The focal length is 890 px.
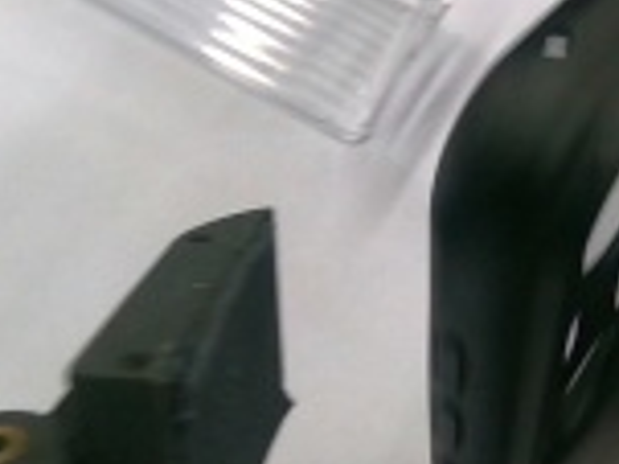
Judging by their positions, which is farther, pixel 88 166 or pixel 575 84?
pixel 88 166

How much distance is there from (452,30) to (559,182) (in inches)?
12.84

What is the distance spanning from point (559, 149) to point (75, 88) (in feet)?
0.84

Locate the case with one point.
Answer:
(534,281)

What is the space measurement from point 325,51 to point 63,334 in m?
0.16

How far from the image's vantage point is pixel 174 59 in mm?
332

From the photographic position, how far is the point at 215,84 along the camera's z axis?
0.33 m

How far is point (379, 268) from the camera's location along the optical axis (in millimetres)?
300

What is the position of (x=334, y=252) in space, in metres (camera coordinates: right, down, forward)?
(0.009, 0.007, 0.299)

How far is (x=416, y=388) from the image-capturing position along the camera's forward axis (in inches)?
10.84

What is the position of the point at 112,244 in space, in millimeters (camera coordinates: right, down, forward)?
(-58, 4, 279)

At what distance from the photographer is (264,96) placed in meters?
0.33

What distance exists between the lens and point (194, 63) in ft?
1.09

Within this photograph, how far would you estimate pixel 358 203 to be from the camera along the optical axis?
316 millimetres

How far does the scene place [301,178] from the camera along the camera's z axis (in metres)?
0.32

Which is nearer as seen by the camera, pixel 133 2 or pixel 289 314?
pixel 289 314

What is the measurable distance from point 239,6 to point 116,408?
0.994 feet
